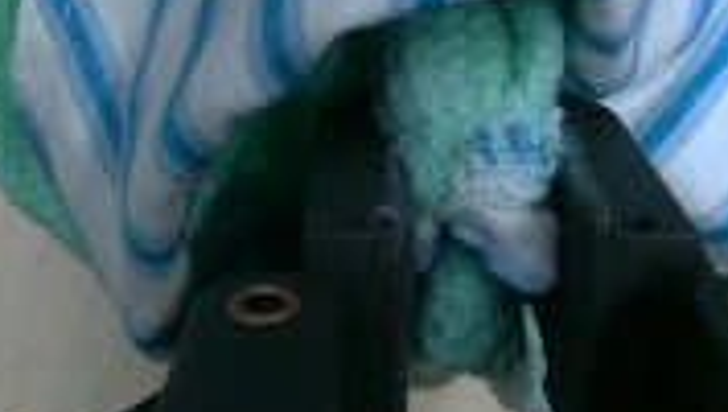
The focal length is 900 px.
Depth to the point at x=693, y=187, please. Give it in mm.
Roughly 96 mm.

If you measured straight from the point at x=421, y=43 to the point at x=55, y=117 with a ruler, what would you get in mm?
Roughly 38 mm.

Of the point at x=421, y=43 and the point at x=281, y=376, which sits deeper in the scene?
The point at x=421, y=43.

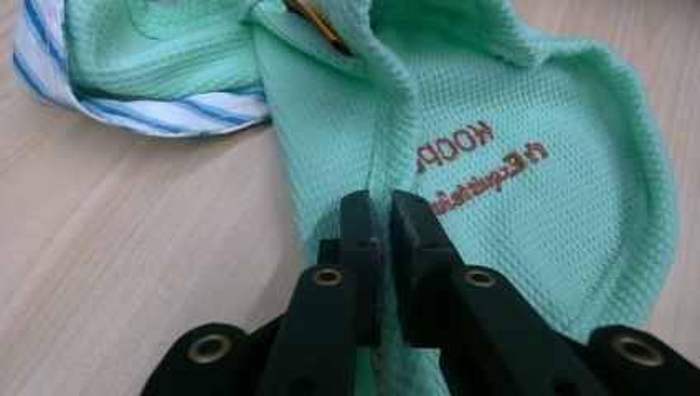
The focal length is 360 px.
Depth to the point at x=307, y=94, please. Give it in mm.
Roughly 122 mm.

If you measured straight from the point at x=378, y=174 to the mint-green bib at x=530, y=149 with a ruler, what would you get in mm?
Roughly 53 mm.

